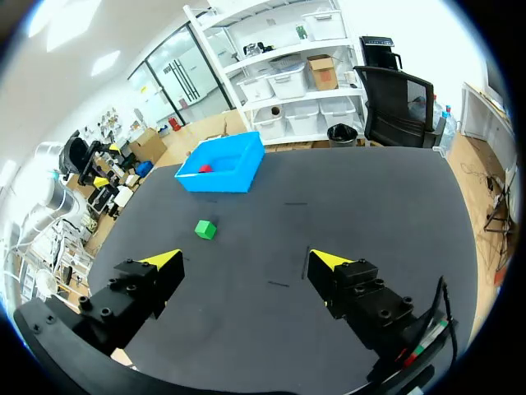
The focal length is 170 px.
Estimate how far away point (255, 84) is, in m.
1.27
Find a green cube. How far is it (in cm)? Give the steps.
Location: (205, 230)
Opposite edges: (196, 224), (215, 234)
Apparent span = √((215 - 196)² + (234 - 224)²) = 21 px
Actual span ≈ 4.7 cm
Distance = focal length · actual span / apparent span = 170 · 4.7 / 21 = 38.0 cm
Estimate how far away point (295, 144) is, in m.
1.62
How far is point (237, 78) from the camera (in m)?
2.77
